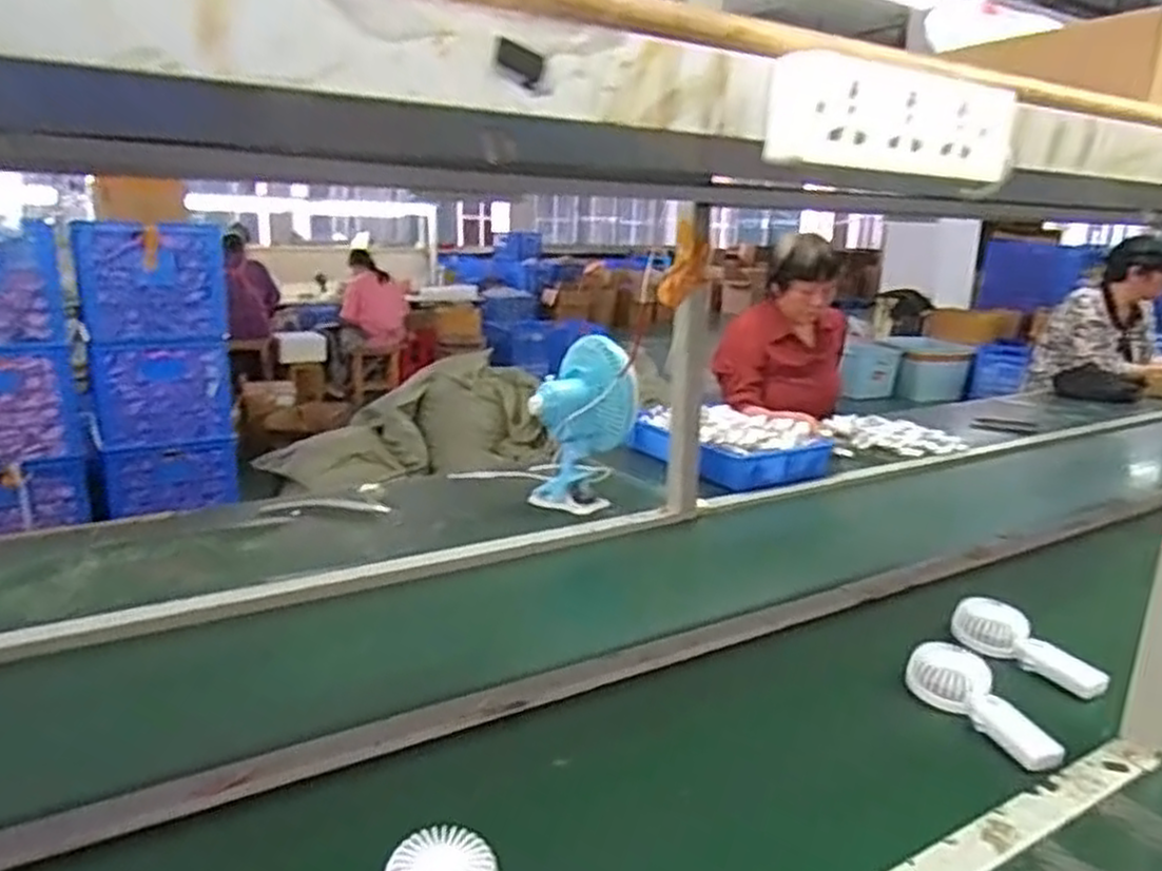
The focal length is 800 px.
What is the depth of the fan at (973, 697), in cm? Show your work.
Endpoints: (910, 653), (1064, 754)
True span ≈ 20.2 cm
Apparent span = √((1064 - 910)² + (754 - 653)²) = 184 px
Depth = focal length × true span / apparent span = 800 × 20.2 / 184 = 87.8 cm
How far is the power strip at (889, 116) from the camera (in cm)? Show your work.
Endpoints: (768, 103), (1014, 127)
True span ≈ 13.4 cm
Apparent span = √((1014 - 768)² + (127 - 103)²) = 247 px
Depth = focal length × true span / apparent span = 800 × 13.4 / 247 = 43.4 cm
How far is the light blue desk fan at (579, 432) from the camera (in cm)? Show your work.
Endpoints: (585, 335), (583, 516)
True span ≈ 34.6 cm
Apparent span = √((585 - 583)² + (516 - 335)²) = 181 px
Depth = focal length × true span / apparent span = 800 × 34.6 / 181 = 152.9 cm
